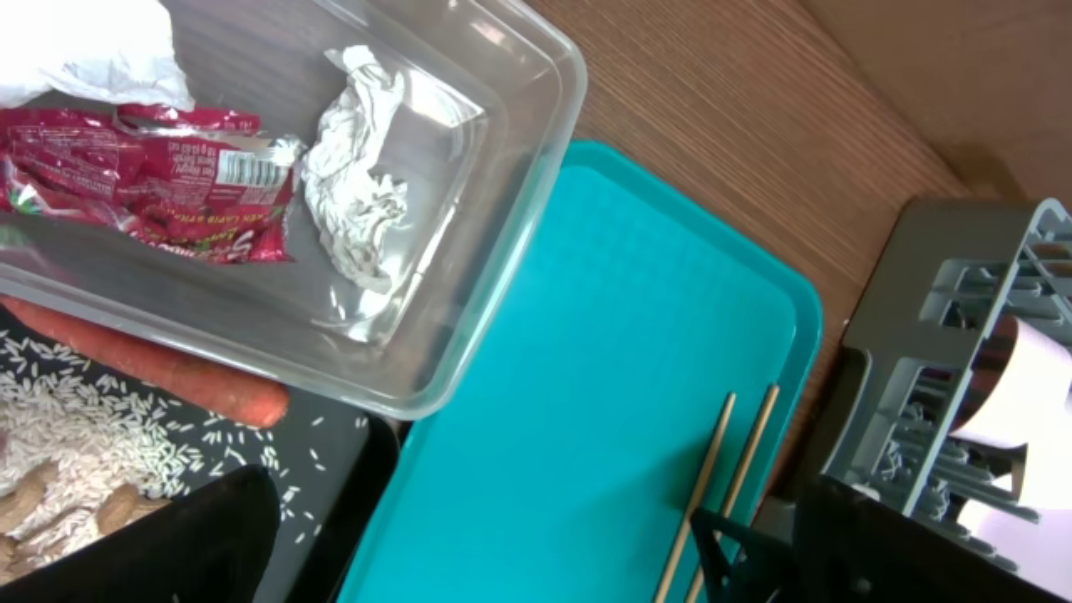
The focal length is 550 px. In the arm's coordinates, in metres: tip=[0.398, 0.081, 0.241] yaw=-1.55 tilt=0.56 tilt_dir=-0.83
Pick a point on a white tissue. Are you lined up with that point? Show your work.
White tissue: pixel (355, 200)
Where the gripper would land: (354, 321)
Offset right in the picture ≈ -0.002 m
Offset up in the picture ≈ 0.067 m
Picture right, in the arm's axes = (cos(yaw), sin(yaw)) = (cos(-1.55), sin(-1.55)) = (0.021, -1.000)
Picture up, in the arm's axes = (-sin(yaw), cos(yaw)) = (1.000, 0.021)
Move = offset right × picture right + offset up × picture up = -0.002 × (0.021, -1.000) + 0.067 × (1.000, 0.021) = (0.067, 0.003) m
Goal = tip + move = (0.398, 0.081) + (0.067, 0.003) = (0.465, 0.084) m
Length of the move = √(0.067² + 0.003²) = 0.067 m
Lined up (within 0.02 m)? 0.067 ≥ 0.02, so no
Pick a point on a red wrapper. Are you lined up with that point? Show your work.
Red wrapper: pixel (185, 183)
Where the gripper would land: (354, 321)
Offset right in the picture ≈ -0.079 m
Offset up in the picture ≈ 0.072 m
Picture right, in the arm's axes = (cos(yaw), sin(yaw)) = (cos(-1.55), sin(-1.55)) = (0.021, -1.000)
Picture up, in the arm's axes = (-sin(yaw), cos(yaw)) = (1.000, 0.021)
Move = offset right × picture right + offset up × picture up = -0.079 × (0.021, -1.000) + 0.072 × (1.000, 0.021) = (0.070, 0.081) m
Goal = tip + move = (0.398, 0.081) + (0.070, 0.081) = (0.468, 0.162) m
Length of the move = √(0.070² + 0.081²) = 0.107 m
Lined up (within 0.02 m)? 0.107 ≥ 0.02, so no
